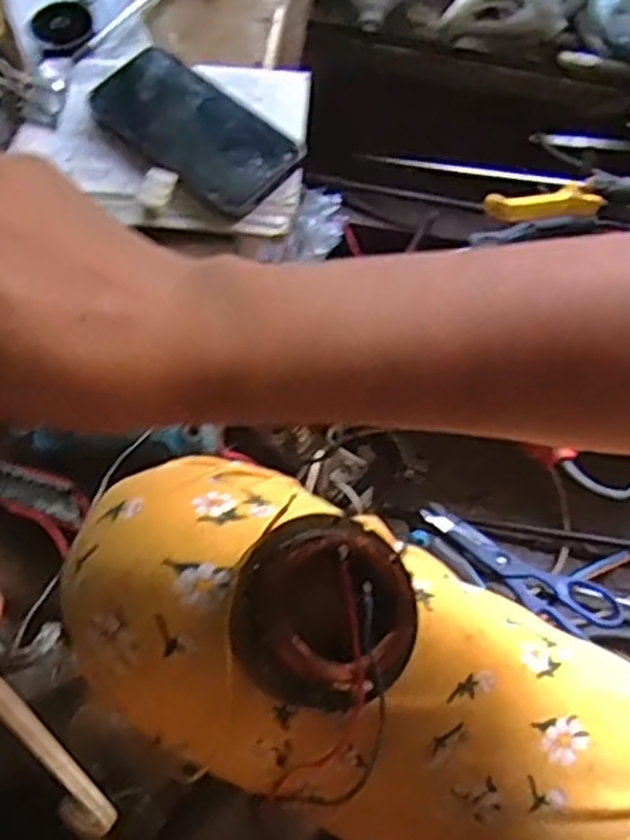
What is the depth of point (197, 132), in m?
0.581
